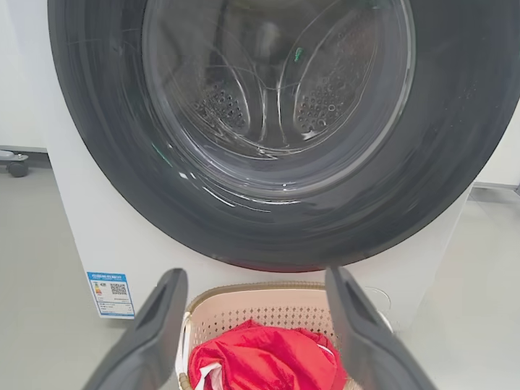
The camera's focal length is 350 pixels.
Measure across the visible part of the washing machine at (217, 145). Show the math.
Physical size ≈ 51.1 cm
Edge pixels: (47, 145), (496, 145)
Size in the image = 496 - 47 = 449 px
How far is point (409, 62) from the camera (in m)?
0.36
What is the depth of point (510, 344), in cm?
64.9
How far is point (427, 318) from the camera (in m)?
0.69
